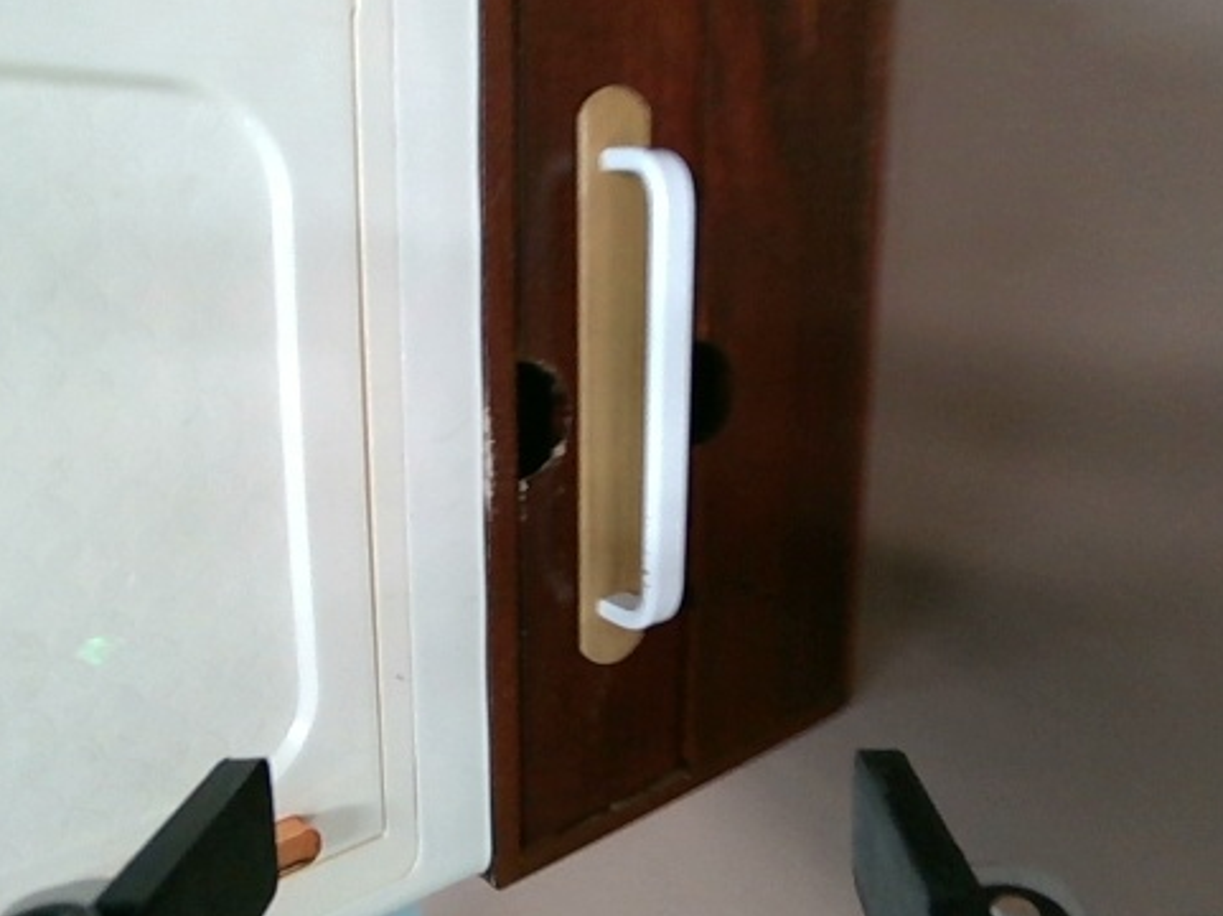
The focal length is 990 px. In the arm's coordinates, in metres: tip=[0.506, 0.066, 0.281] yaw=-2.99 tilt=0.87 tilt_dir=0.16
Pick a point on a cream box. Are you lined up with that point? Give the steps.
Cream box: pixel (92, 421)
Going straight down, the gripper lands at: (1219, 455)
Offset right in the image ~ -0.154 m
Offset up in the image ~ 0.034 m
Image right, in the arm's axes = (cos(yaw), sin(yaw)) = (cos(-2.99), sin(-2.99)) = (-0.989, -0.151)
Image up, in the arm's axes = (-sin(yaw), cos(yaw)) = (0.151, -0.989)
Move = offset right * image right + offset up * image up = -0.154 * (-0.989, -0.151) + 0.034 * (0.151, -0.989) = (0.157, -0.010) m
Goal = tip + move = (0.506, 0.066) + (0.157, -0.010) = (0.663, 0.056) m
Length of the move = sqrt(0.157**2 + (-0.010)**2) = 0.157 m
Lined up (within 0.02 m)? 0.157 >= 0.02, so no
